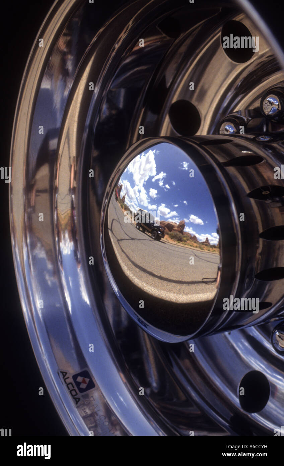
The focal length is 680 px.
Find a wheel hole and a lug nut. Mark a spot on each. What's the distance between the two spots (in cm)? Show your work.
Wheel hole: pixel (254, 392), depth: about 94.7 cm
Lug nut: pixel (232, 125), depth: about 93.3 cm
Difference across the image: about 37.2 cm
Depth difference = 94.7 - 93.3 = 1.4 cm
Straight-line distance = sqrt(difference across the image^2 + depth difference^2) = sqrt(37.2^2 + 1.4^2) = 37.2 cm
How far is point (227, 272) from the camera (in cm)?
79.6
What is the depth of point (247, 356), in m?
0.970
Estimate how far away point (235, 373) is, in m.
0.983
